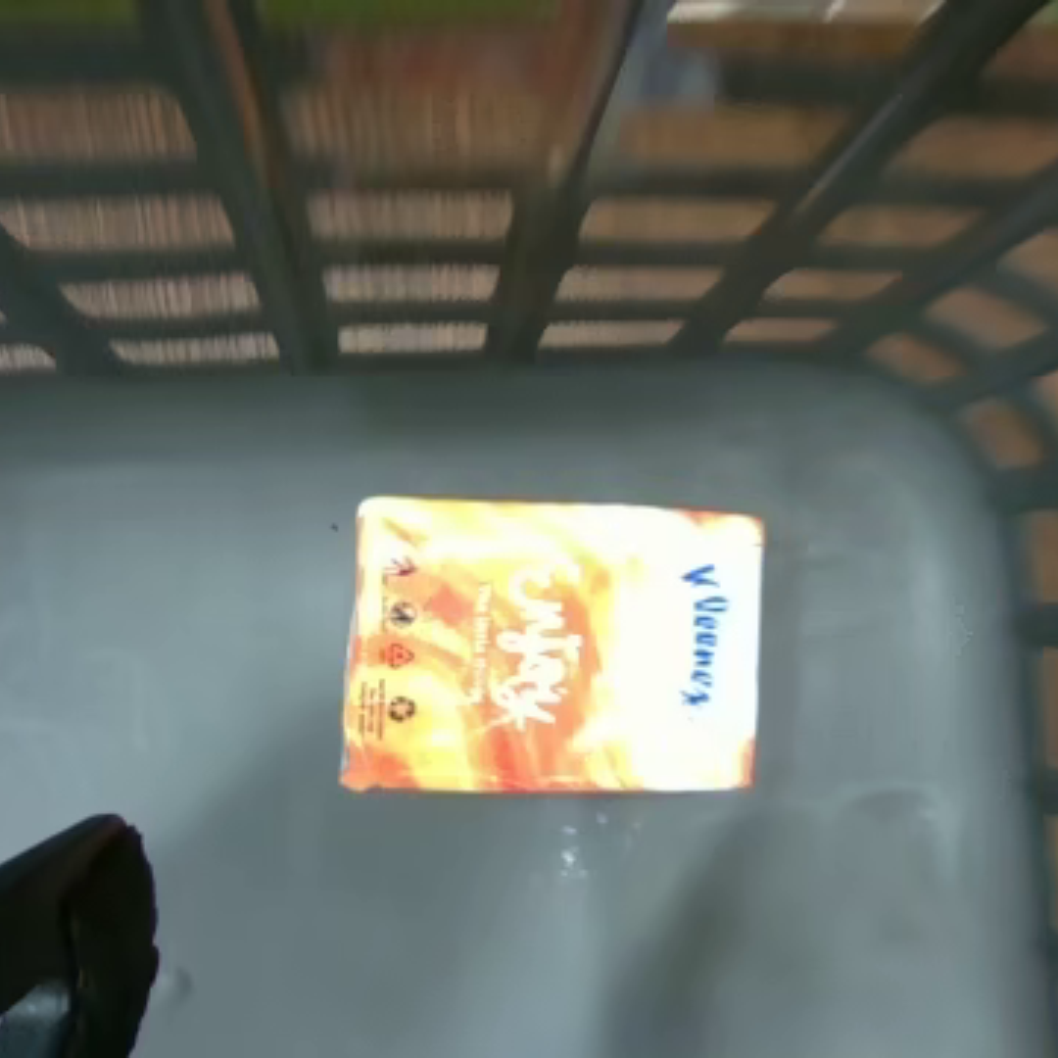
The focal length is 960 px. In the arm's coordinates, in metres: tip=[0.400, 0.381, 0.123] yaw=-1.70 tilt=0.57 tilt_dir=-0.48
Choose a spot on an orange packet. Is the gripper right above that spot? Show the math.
Orange packet: pixel (556, 648)
Where the gripper would land: (519, 748)
Gap right in the image ~ 0.007 m
Gap up in the image ~ 0.018 m
Image right, in the arm's axes = (cos(yaw), sin(yaw)) = (cos(-1.70), sin(-1.70)) = (-0.129, -0.992)
Image up, in the arm's axes = (-sin(yaw), cos(yaw)) = (0.992, -0.129)
Move = gap right * image right + gap up * image up = 0.007 * (-0.129, -0.992) + 0.018 * (0.992, -0.129) = (0.017, -0.009) m
Target = tip + move = (0.400, 0.381) + (0.017, -0.009) = (0.417, 0.372) m
Length of the move = sqrt(0.017**2 + (-0.009)**2) = 0.019 m
Lined up (within 0.02 m)? 0.019 < 0.02, so yes
